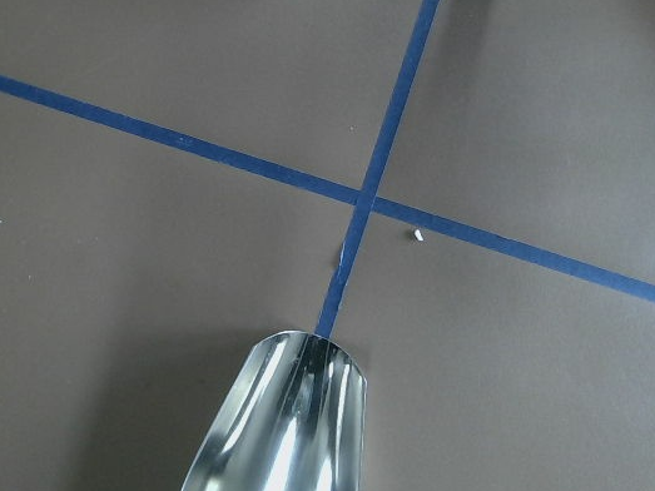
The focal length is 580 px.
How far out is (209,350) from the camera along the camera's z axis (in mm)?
358

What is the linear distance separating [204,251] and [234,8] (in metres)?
0.156

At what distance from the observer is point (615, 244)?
0.364 metres

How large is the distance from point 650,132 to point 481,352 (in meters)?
0.176

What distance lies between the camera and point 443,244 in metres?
0.362

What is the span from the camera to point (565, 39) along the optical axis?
0.367 meters

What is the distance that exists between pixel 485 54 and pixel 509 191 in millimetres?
88

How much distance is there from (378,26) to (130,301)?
232 millimetres

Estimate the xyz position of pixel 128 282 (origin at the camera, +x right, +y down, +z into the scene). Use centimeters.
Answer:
(-12.3, 2.3, 35.8)

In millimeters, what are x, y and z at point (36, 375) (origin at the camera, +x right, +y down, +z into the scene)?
(-178, 79, 355)

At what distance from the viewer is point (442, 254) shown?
0.362m

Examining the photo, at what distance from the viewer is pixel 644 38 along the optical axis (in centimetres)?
36.8

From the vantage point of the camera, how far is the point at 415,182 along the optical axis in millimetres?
363

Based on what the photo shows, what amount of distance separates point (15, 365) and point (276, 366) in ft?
0.529

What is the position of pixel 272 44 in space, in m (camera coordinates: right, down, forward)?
(-0.035, -0.128, 0.363)

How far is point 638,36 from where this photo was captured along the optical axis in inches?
14.48

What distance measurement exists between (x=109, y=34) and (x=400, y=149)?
0.651ft

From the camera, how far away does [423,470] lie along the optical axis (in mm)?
359
